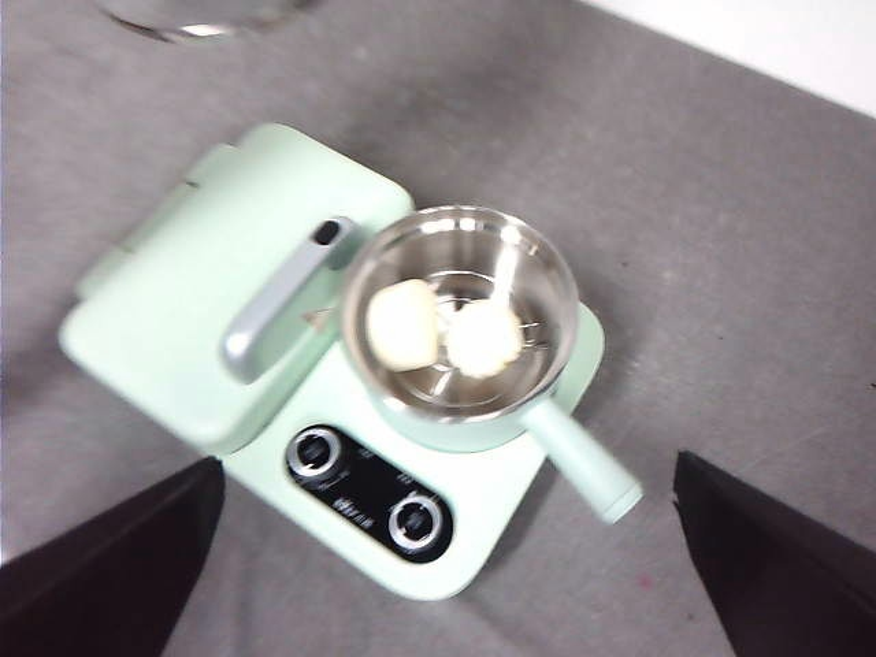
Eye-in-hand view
The side of the gripper that the steamer at (x=411, y=222) is on is the left.
To be level with the steamer at (x=411, y=222), the gripper must still advance 29.8 cm.
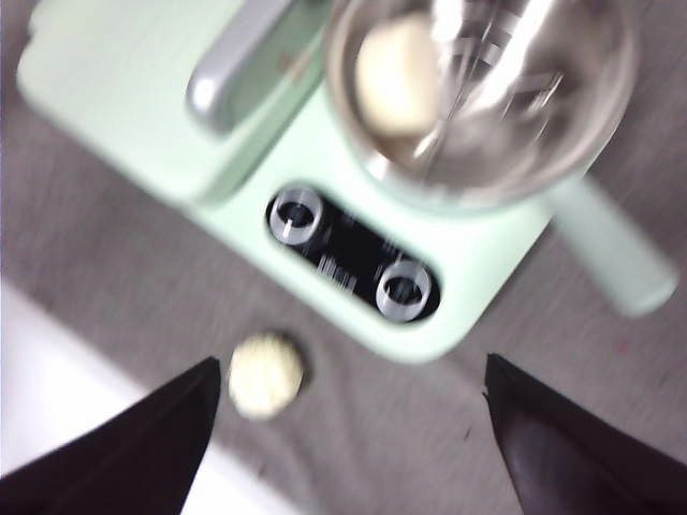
The side of the gripper that the smooth bun at (x=397, y=75) is on is the right.
To be level with the steamer, the gripper must still advance 16.6 cm.
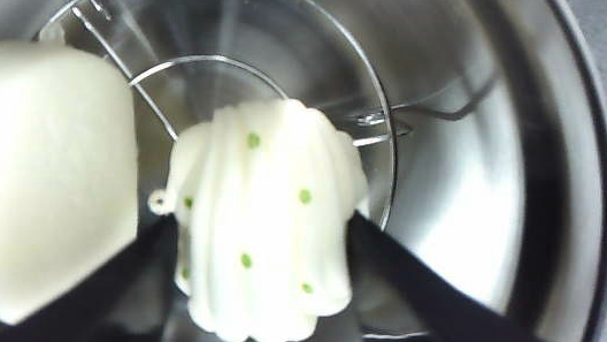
The side of the gripper that the smooth bun at (x=12, y=175) is on is the left.
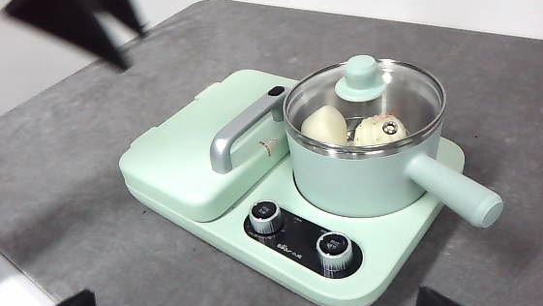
The side of the gripper that the small steamer at (x=364, y=175) is on is the right.
